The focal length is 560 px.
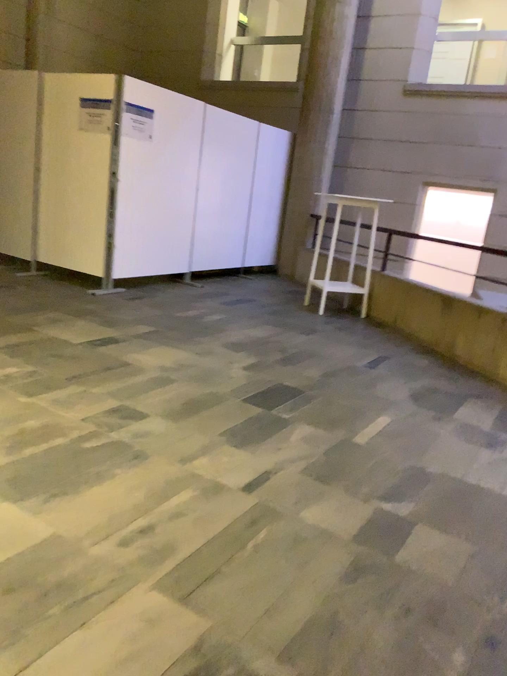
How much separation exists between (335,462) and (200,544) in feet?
2.88

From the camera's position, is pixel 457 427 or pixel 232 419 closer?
pixel 232 419

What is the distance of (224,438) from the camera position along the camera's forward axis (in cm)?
257

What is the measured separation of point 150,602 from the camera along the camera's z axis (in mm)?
1514

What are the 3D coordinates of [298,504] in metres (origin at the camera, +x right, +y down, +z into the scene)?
(0.17, 0.65, 2.10)

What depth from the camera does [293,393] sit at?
3.28 metres

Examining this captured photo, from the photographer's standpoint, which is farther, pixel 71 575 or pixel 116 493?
pixel 116 493

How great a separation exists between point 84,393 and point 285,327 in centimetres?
230

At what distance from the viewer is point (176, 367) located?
11.4 ft

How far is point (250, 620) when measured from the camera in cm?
149

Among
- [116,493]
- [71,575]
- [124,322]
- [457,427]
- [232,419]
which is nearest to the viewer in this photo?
[71,575]

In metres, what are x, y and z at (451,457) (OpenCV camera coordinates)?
(0.96, 0.61, 2.70)

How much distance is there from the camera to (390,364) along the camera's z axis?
13.5 feet

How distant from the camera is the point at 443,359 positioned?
451 cm

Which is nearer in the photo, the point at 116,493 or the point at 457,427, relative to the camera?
the point at 116,493

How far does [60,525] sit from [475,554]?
140 cm

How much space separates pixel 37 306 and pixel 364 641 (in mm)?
3762

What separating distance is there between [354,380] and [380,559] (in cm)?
188

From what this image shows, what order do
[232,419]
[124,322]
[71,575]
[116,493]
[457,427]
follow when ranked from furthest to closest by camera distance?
[124,322] → [457,427] → [232,419] → [116,493] → [71,575]

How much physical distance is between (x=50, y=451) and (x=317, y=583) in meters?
1.19

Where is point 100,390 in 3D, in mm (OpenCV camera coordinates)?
(-792, 313, 2918)

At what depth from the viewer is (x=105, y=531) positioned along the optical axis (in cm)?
179

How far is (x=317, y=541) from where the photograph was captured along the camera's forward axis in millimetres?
1886
